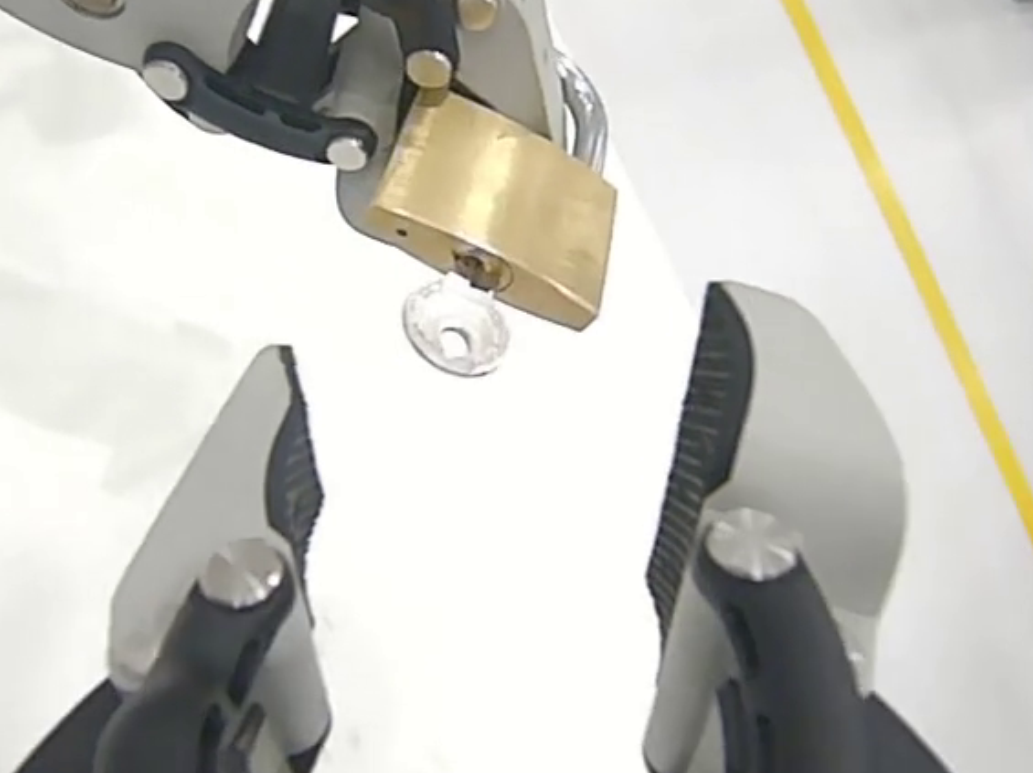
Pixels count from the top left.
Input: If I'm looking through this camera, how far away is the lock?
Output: About 0.156 m
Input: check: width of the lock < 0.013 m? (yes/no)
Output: No
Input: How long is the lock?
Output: About 0.045 m
